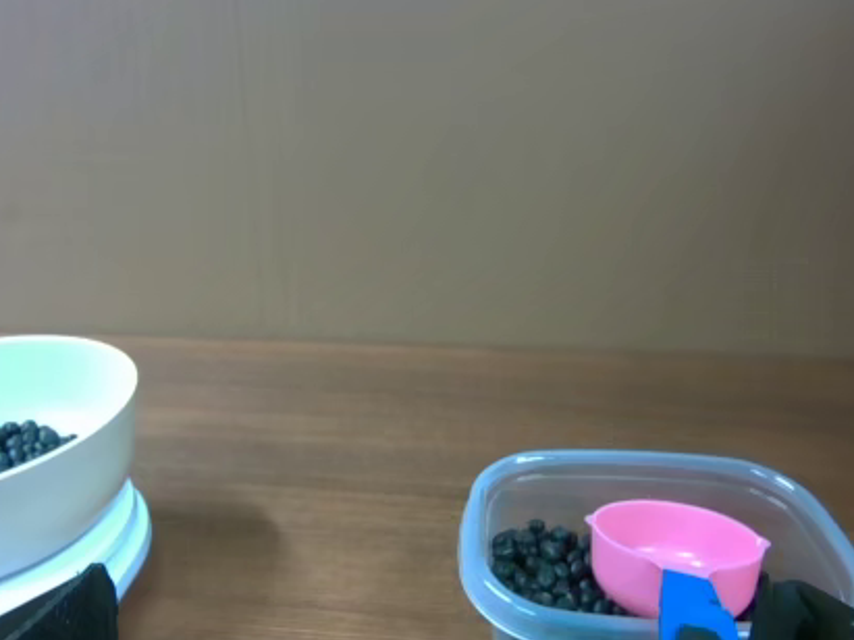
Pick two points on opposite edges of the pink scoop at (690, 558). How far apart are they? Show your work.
Actual size ≈ 7.2 cm
Edge pixels: (593, 558), (761, 558)
Size in pixels = 761 − 593 = 168 px
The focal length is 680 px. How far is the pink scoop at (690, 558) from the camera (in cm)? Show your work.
Depth = focal length × actual size ÷ size in pixels = 680 × 7.2 ÷ 168 = 29.1 cm
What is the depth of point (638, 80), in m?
0.527
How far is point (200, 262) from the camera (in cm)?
62.3
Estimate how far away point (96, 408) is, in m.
0.388
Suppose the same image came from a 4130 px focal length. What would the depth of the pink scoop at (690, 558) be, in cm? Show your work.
Depth = focal length × actual size ÷ size in pixels = 4130 × 7.2 ÷ 168 = 177.0 cm
